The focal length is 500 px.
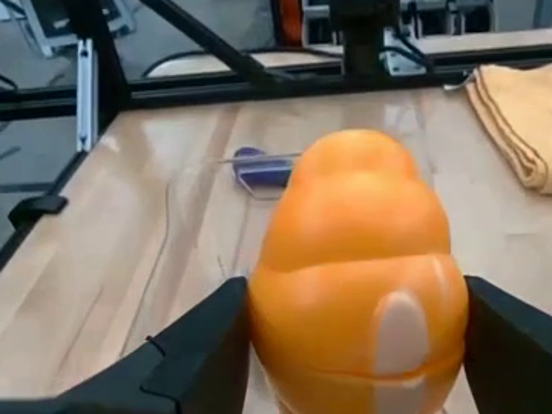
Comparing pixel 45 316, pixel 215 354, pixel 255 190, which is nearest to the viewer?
pixel 215 354

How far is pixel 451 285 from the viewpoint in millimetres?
83

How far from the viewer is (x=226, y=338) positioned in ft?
0.257

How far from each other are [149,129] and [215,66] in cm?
15.8

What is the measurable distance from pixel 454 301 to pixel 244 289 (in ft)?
0.130

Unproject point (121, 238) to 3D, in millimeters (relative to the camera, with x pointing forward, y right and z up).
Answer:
(490, -148, -31)

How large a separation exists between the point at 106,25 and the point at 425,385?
0.682 meters

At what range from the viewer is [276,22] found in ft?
7.487

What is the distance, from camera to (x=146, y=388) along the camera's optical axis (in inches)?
2.40

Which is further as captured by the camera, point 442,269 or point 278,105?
point 278,105

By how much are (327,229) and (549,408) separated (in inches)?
1.64

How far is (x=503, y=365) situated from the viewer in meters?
0.080

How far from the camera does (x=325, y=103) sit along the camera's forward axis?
2.124 ft

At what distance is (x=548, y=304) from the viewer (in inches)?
13.66

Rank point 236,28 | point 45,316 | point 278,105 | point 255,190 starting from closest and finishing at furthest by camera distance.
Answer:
point 45,316, point 255,190, point 278,105, point 236,28

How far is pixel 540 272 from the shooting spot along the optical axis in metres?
0.372

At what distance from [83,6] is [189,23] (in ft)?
0.436

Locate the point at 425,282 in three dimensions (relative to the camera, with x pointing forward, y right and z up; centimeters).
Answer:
(7.9, 2.4, -1.2)

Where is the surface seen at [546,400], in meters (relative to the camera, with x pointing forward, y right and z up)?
(0.068, 0.039, -0.028)

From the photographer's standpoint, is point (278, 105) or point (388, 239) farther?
point (278, 105)

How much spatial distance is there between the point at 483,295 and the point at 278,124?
545mm

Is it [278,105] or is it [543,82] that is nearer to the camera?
[543,82]

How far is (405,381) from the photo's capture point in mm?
82
